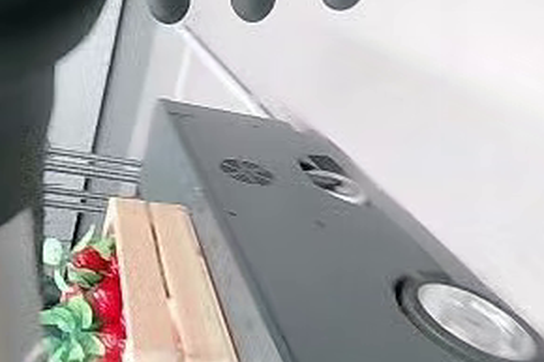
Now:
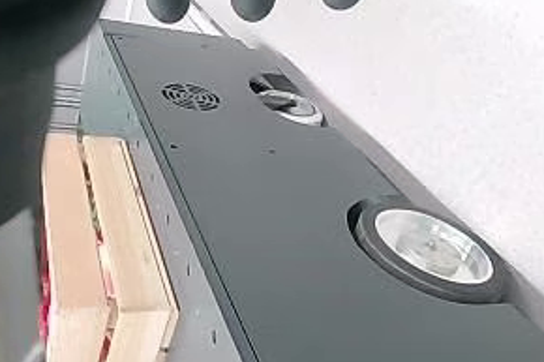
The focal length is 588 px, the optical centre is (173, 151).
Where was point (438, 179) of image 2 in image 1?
[480, 260]
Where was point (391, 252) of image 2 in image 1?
[435, 324]
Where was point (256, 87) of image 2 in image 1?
[304, 166]
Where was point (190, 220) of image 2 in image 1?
[251, 280]
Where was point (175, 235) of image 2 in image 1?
[236, 294]
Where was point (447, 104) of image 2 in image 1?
[488, 190]
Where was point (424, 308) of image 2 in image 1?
out of view
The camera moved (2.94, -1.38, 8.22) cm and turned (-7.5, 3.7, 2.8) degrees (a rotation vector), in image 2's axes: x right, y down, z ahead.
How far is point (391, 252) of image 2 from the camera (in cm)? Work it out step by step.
In image 1: (435, 324)
Lens distortion: small
Without the rotation = (435, 324) rotated by (7.5, -3.7, -2.8) degrees = (390, 228)
Shift in y = 228 - 252 = -24 px
Pixels from centre = 228 - 151 = 77 px
Depth = (focal length * move down - pixels from centre * move ahead) / shift = (588 * (-1.38) - 77 * 8.22) / (-24) = (-811.44 - 632.94) / (-24) = -1444.38 / (-24) = 60.2 cm
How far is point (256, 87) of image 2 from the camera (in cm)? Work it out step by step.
In image 1: (304, 166)
Lens distortion: small
Without the rotation = (304, 166) rotated by (7.5, -3.7, -2.8) degrees = (264, 84)
Shift in x = 264 - 256 = 8 px, too small to triangulate
Estimated depth ≈ 95.6 cm
